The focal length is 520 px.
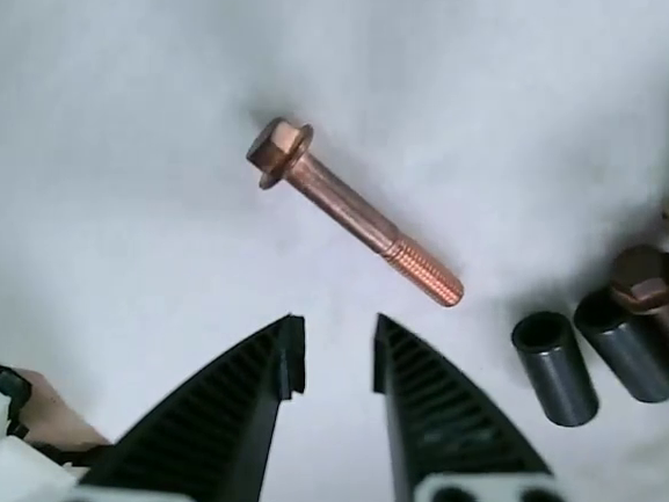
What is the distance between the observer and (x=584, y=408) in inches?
6.42

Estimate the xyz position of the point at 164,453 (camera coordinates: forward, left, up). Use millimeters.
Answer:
(86, 28, -34)

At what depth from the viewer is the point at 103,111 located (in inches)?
6.06

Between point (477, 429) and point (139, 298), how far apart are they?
0.132 meters

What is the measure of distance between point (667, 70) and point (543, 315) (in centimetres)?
7.6

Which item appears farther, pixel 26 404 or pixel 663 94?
pixel 26 404

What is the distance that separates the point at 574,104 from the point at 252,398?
11.1 cm

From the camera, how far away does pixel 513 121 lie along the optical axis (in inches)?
5.64

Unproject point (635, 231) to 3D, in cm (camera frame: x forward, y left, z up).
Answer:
(15.3, -8.8, 0.6)

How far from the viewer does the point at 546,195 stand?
151 millimetres

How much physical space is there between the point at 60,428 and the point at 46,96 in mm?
142

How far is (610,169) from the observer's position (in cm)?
14.6

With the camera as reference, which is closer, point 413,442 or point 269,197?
point 413,442

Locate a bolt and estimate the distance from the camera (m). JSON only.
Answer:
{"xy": [354, 226], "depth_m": 0.150}

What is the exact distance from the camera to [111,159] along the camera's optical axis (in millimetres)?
160

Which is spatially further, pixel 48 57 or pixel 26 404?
pixel 26 404

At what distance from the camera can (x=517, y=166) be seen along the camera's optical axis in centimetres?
14.9

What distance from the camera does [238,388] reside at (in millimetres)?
106
